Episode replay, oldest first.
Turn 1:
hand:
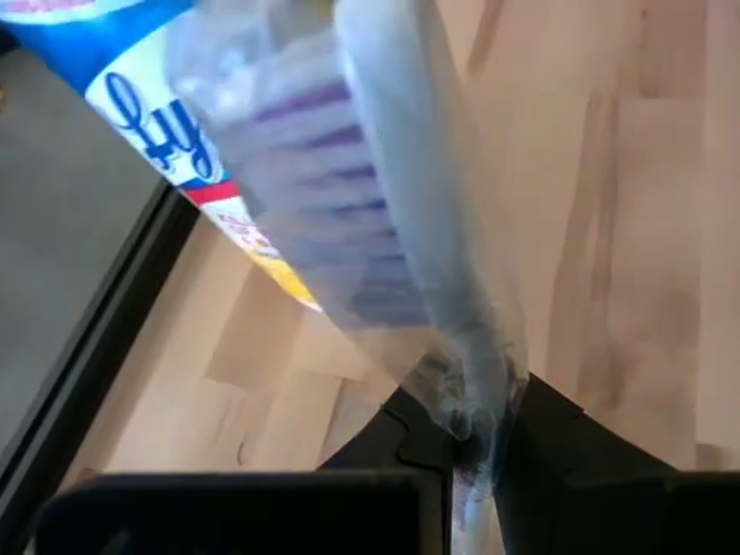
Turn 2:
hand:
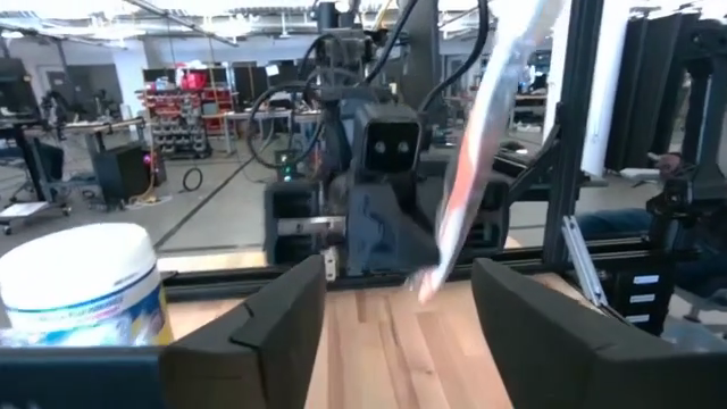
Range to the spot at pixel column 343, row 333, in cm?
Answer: 53.5
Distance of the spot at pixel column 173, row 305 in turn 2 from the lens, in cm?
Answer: 61.4
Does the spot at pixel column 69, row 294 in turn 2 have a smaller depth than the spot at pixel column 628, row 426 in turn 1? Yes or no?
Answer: no
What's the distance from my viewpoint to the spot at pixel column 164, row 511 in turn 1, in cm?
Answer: 3.7
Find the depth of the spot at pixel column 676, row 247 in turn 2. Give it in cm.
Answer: 68.3
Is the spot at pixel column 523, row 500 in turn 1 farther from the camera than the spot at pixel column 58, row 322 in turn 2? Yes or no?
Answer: no
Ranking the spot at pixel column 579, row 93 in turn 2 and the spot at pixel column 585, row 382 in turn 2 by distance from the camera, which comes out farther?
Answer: spot at pixel column 579, row 93 in turn 2
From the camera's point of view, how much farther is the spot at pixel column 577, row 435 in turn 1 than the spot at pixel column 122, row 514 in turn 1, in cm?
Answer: 2.7
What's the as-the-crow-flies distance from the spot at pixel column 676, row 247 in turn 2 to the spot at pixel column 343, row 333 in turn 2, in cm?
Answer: 64.2
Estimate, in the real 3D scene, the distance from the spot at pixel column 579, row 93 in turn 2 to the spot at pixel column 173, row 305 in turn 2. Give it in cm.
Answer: 73.5
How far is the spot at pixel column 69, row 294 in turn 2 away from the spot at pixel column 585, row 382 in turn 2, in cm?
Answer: 34.2
